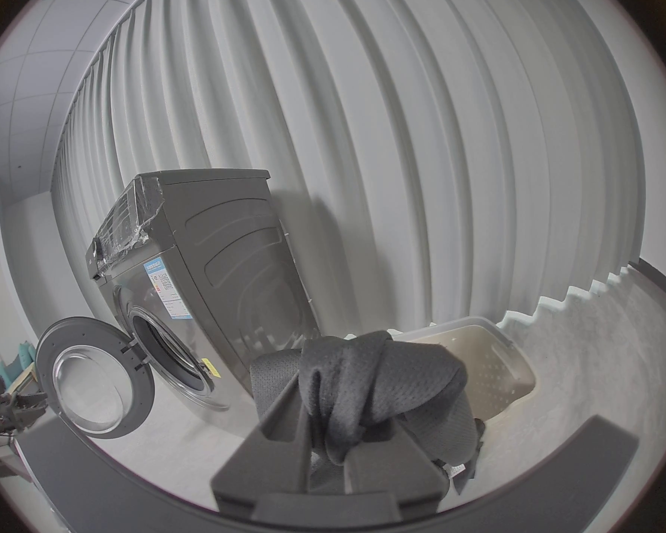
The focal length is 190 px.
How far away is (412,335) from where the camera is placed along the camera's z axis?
466 mm

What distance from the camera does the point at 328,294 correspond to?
864 millimetres

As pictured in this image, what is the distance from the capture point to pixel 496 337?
36.7 cm

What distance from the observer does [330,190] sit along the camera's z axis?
0.65 meters

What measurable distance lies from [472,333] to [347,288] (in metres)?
0.50

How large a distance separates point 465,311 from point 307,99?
1.06m

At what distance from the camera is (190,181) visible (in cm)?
28.8

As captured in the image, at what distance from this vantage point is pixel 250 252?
0.44 metres

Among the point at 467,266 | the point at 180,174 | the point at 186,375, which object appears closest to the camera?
the point at 180,174

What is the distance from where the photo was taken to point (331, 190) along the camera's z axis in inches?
25.55

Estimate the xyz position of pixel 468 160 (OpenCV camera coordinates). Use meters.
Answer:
(0.504, -0.387, 0.577)

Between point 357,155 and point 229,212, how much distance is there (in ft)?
1.72

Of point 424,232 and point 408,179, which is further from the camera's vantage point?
point 424,232

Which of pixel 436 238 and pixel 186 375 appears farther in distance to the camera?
pixel 436 238

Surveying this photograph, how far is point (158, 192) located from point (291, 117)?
0.61m

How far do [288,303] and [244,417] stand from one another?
351mm

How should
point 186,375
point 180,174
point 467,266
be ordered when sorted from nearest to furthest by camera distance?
point 180,174 → point 186,375 → point 467,266

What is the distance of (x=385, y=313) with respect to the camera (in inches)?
35.42

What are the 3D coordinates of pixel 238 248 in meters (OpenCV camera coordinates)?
(-0.207, -0.039, 0.398)

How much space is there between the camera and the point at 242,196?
434mm

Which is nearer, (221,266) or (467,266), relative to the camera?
(221,266)

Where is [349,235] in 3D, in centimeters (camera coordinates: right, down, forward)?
(6.1, -11.4, 72.0)

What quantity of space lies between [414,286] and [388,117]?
0.62 metres
